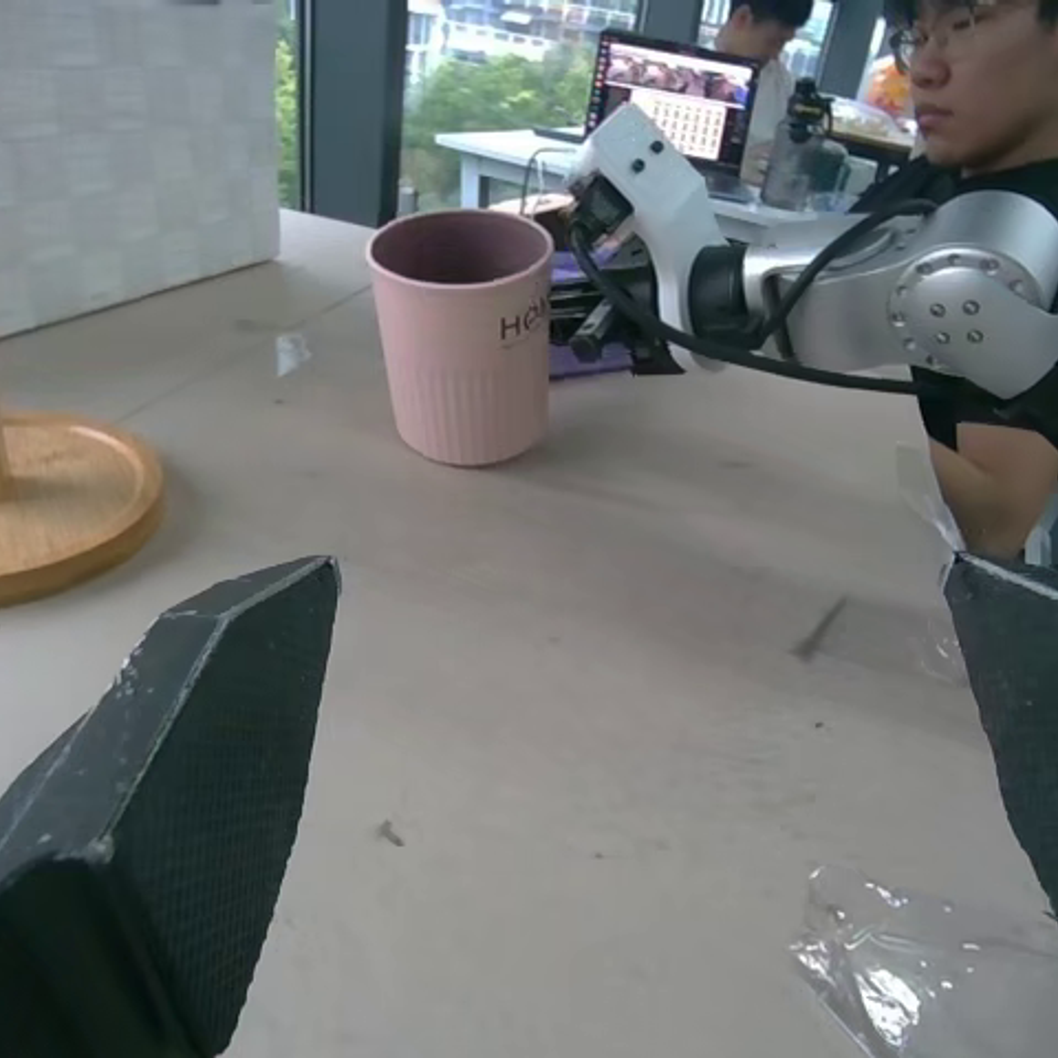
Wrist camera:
How wide does the hand have to open to take the mug? Use inches. A rough figure will do. Digits only.
Answer: 3
Okay, and how long is the mug? Use inches. A rough figure will do. Digits only.
Answer: 5
Could you figure out which of the person and the mug is farther away?
Answer: person
Compute the norm of the vector from the mug to the person. Use inches. A rough figure will do. Digits only.
Answer: 26
